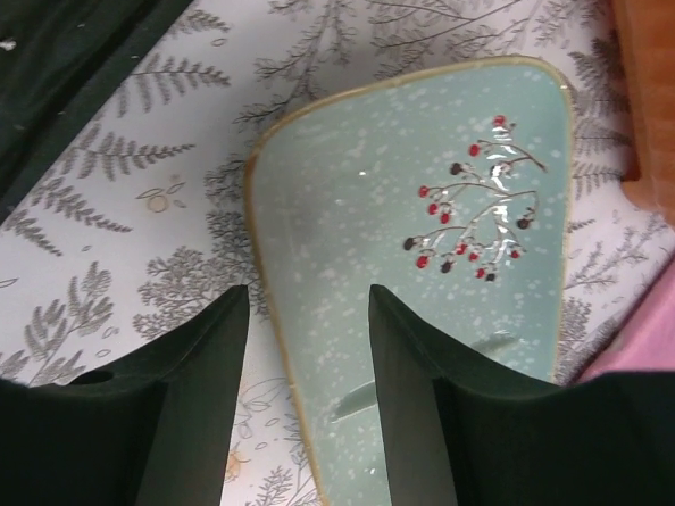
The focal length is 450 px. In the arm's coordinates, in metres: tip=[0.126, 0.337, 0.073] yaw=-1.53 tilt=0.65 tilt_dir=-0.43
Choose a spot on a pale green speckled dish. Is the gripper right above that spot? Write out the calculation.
Pale green speckled dish: pixel (418, 184)
Spot straight below the gripper: (283, 265)
Gap right in the picture ~ 0.055 m
Gap up in the picture ~ 0.030 m
Picture right, in the arm's axes = (cos(yaw), sin(yaw)) = (cos(-1.53), sin(-1.53)) = (0.041, -0.999)
Picture up, in the arm's axes = (-sin(yaw), cos(yaw)) = (0.999, 0.041)
Move = gap right * picture right + gap up * picture up = 0.055 * (0.041, -0.999) + 0.030 * (0.999, 0.041) = (0.032, -0.054) m
Target = tip + move = (0.126, 0.337) + (0.032, -0.054) = (0.158, 0.283) m
Distance to move = sqrt(0.032**2 + (-0.054)**2) = 0.063 m
Lined up (within 0.02 m)? 0.063 >= 0.02, so no
